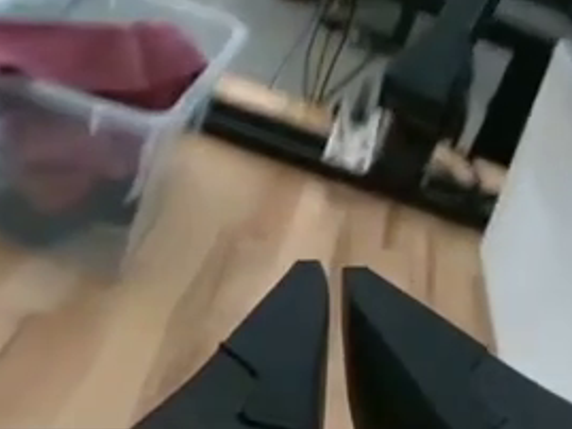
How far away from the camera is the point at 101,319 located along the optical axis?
48.3cm

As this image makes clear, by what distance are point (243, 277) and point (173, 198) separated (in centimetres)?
11.6

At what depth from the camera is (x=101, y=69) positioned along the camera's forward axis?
18.70 inches

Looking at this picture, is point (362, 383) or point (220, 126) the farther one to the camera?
point (220, 126)

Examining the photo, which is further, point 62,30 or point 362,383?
point 62,30

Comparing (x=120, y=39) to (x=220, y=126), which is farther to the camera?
(x=220, y=126)

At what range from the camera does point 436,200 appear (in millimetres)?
737

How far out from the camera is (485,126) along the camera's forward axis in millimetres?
1010

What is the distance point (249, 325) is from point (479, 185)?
746 mm

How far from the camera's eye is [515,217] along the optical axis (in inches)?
24.05

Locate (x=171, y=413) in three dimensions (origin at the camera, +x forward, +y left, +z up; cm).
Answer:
(6.3, 1.0, -1.8)

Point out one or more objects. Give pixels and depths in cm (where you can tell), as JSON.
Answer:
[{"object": "maroon cloth", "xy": [86, 54], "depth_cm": 47.8}, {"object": "clear bin", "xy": [64, 156]}]

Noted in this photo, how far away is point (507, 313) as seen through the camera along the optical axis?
57.6 cm

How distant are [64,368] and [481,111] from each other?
2.463 ft

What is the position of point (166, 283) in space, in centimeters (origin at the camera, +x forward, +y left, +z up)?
(53.5, 9.2, -5.3)

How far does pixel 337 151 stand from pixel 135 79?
323mm

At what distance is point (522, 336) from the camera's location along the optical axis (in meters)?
0.531

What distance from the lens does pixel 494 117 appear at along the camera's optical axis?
1006 mm
